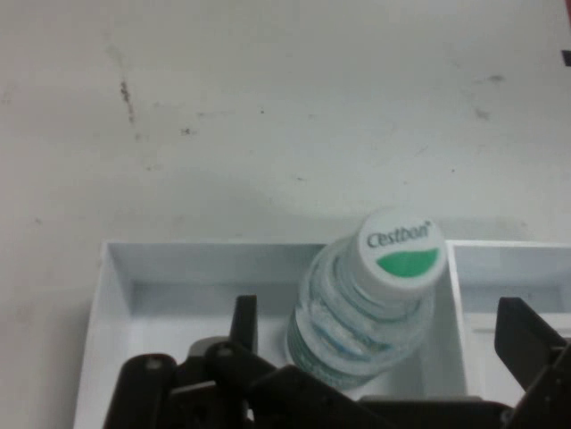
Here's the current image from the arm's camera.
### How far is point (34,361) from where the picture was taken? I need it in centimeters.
34.1 cm

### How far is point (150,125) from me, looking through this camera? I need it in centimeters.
41.4 cm

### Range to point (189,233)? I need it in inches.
15.0 in

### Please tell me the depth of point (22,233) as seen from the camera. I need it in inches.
14.7 in

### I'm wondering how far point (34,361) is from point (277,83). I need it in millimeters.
266 mm

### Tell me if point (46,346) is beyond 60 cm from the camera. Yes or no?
no

